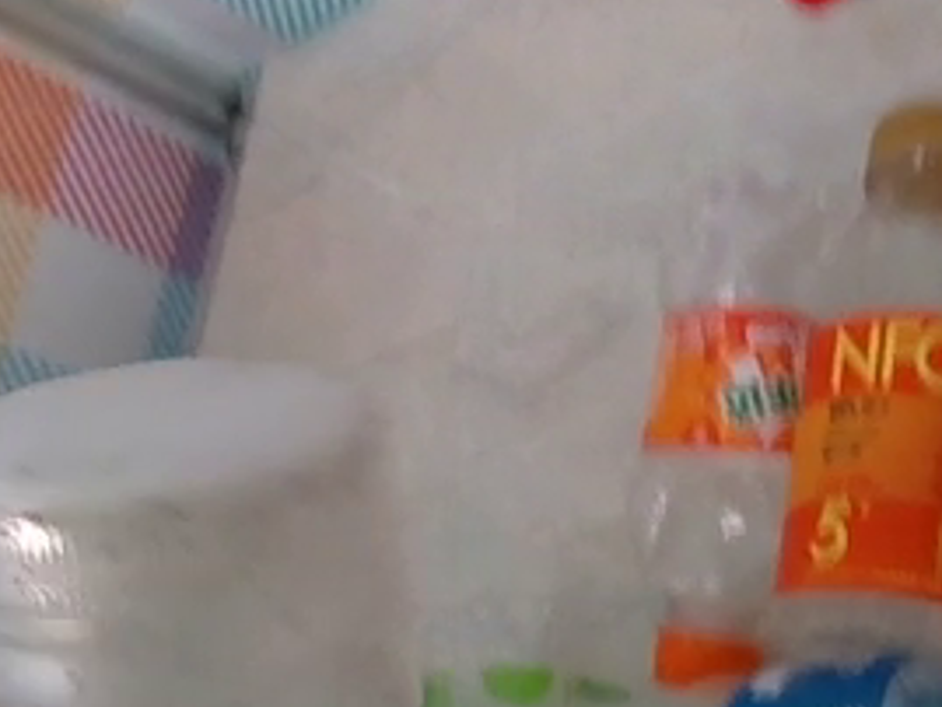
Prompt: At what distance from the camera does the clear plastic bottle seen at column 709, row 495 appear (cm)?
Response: approximately 39.5 centimeters

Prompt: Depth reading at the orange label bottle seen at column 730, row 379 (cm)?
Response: approximately 39.3 centimeters

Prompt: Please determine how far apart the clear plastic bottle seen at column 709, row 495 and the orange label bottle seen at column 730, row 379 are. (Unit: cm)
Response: approximately 3.4 centimeters

